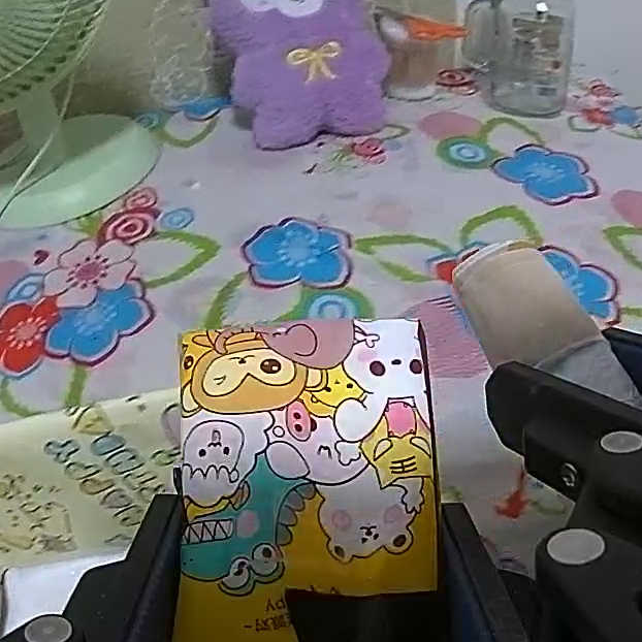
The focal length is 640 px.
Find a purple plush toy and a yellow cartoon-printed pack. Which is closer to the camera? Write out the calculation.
Purple plush toy: at (283, 2), depth ≈ 47.8 cm
Yellow cartoon-printed pack: at (311, 486), depth ≈ 10.7 cm
Compare the depths: 10.7 < 47.8
Closer to the camera: yellow cartoon-printed pack
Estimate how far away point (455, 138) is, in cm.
52.1
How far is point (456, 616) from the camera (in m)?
0.091
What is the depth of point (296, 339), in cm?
12.5
